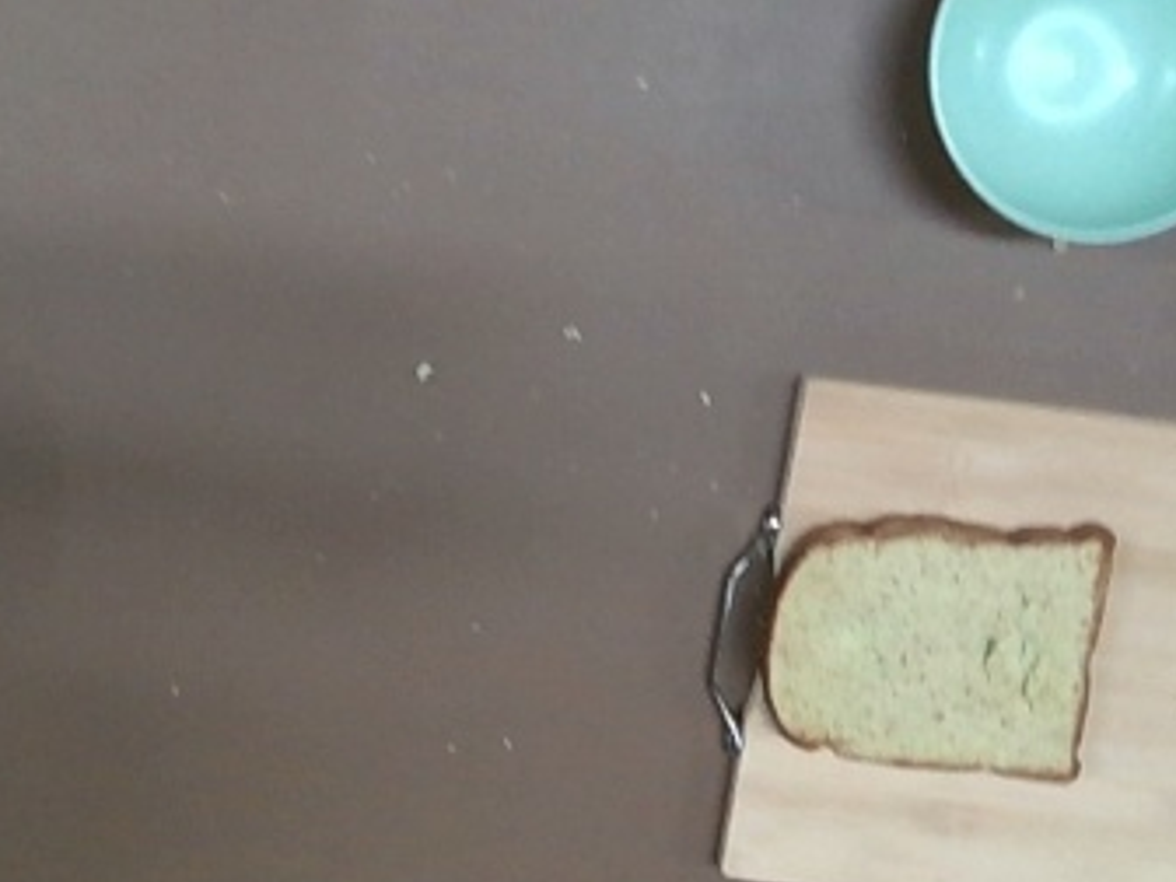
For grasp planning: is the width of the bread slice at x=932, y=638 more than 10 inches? nope
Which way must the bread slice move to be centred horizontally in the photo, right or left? left
